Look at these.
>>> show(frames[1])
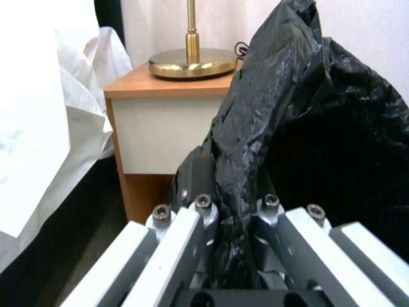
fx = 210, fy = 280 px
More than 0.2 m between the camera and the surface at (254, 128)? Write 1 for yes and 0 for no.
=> 0
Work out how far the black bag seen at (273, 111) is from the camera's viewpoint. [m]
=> roughly 0.101 m
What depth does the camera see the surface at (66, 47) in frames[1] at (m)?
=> roughly 0.262 m
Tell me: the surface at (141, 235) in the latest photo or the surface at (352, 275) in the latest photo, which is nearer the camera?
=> the surface at (352, 275) in the latest photo
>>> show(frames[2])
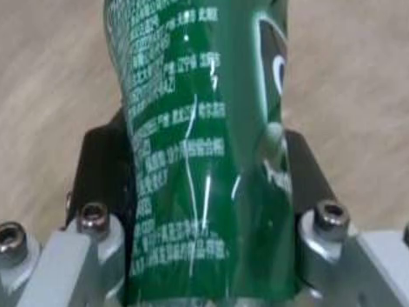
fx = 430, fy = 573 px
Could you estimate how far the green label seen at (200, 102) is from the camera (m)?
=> roughly 0.098 m
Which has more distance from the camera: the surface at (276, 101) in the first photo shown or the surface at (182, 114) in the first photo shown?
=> the surface at (182, 114) in the first photo shown
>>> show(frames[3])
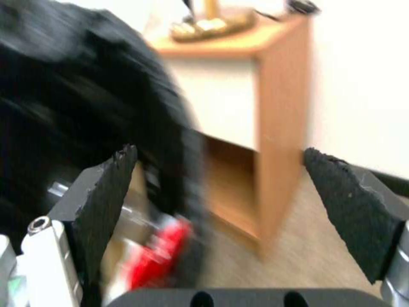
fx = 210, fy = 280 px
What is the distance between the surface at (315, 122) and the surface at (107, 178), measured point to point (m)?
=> roughly 0.774 m
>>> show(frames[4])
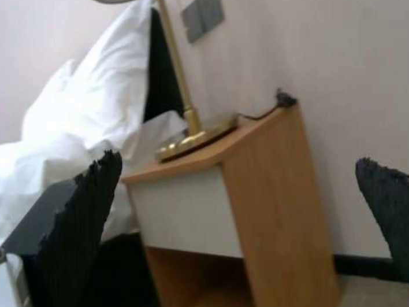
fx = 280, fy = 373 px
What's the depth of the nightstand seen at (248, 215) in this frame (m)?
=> roughly 0.542 m
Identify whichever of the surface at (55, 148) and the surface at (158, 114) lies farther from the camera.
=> the surface at (158, 114)
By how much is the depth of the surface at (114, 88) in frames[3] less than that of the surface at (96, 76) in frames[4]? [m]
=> 0.774 m
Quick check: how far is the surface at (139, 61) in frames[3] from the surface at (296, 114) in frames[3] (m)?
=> roughly 0.455 m
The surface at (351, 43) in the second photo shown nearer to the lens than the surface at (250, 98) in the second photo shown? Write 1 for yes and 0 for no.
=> 0
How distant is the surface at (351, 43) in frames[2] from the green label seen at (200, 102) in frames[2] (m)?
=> roughly 0.287 m
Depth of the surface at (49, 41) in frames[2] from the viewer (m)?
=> roughly 0.305 m
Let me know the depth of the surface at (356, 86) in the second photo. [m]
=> roughly 0.330 m
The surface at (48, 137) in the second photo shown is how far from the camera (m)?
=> roughly 0.265 m
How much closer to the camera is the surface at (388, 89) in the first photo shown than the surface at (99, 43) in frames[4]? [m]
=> 0.885 m
